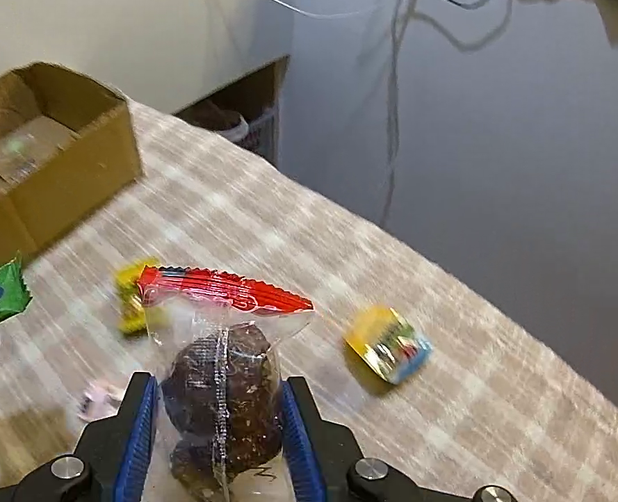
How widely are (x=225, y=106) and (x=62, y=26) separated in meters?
0.424

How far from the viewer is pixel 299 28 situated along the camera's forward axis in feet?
2.188

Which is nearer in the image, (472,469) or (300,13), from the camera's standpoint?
(472,469)

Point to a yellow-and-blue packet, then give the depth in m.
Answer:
[388,351], 0.205 m

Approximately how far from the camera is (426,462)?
7.35 inches

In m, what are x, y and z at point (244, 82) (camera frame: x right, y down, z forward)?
(-0.107, -0.310, 0.738)

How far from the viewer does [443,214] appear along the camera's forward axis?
71.3 cm

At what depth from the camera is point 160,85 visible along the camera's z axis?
52.0cm

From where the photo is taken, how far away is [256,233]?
266 millimetres

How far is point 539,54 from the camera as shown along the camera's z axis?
17.85 inches

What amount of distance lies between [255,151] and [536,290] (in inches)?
23.02

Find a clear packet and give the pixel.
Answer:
[222,396]

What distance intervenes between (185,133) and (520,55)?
0.442 metres

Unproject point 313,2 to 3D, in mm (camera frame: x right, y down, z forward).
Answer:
(27, -402, 615)

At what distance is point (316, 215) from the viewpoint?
281mm

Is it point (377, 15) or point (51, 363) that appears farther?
point (377, 15)

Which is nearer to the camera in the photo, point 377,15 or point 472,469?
point 472,469

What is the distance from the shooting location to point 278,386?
0.104 metres

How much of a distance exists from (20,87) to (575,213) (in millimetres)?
698
